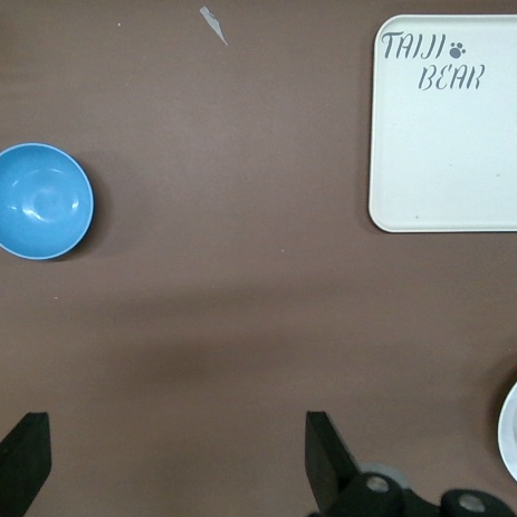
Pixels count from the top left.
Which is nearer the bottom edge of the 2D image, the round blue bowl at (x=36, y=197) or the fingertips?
the fingertips
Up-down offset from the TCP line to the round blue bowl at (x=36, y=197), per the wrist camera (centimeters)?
up: 10.4 cm
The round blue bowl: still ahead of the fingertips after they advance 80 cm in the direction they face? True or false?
false
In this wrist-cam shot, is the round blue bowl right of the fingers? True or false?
false
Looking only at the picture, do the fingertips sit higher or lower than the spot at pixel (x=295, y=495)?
higher
